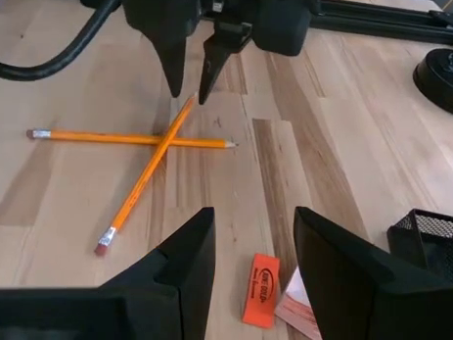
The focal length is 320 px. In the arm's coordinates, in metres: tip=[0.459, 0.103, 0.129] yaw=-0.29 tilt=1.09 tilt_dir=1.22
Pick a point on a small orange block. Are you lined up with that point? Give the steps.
Small orange block: at (259, 287)
Going straight down, the gripper lands at: (220, 324)
Gap right in the image ≈ 0.027 m
Gap up in the image ≈ 0.025 m
Image right, in the arm's axes = (cos(yaw), sin(yaw)) = (cos(-0.29), sin(-0.29)) = (0.958, -0.286)
Image up, in the arm's axes = (-sin(yaw), cos(yaw)) = (0.286, 0.958)
Move = gap right × image right + gap up × image up = 0.027 × (0.958, -0.286) + 0.025 × (0.286, 0.958) = (0.033, 0.016) m
Target = tip + move = (0.459, 0.103) + (0.033, 0.016) = (0.492, 0.119) m
Distance to move = √(0.033² + 0.016²) = 0.037 m
Lined up (within 0.02 m)? 0.037 ≥ 0.02, so no
